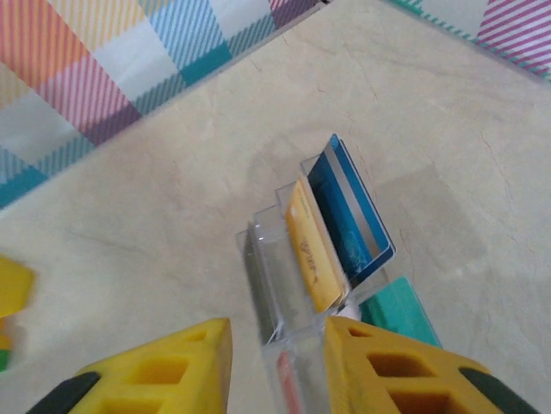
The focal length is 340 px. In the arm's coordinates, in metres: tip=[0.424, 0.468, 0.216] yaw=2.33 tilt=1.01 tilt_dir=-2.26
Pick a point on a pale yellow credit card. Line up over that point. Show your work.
Pale yellow credit card: pixel (324, 276)
Going straight down, the gripper lands at: (329, 383)
Offset right in the image ≈ 0.008 m
Offset up in the image ≈ 0.055 m
Image right, in the arm's axes = (cos(yaw), sin(yaw)) = (cos(2.33), sin(2.33)) = (-0.688, 0.725)
Image up, in the arm's axes = (-sin(yaw), cos(yaw)) = (-0.725, -0.688)
Move = offset right × image right + offset up × image up = 0.008 × (-0.688, 0.725) + 0.055 × (-0.725, -0.688) = (-0.045, -0.032) m
Target = tip + move = (0.424, 0.468) + (-0.045, -0.032) = (0.379, 0.436) m
Length of the move = √((-0.045)² + (-0.032)²) = 0.055 m
Lined up to begin with (within 0.02 m)? 0.055 ≥ 0.02, so no
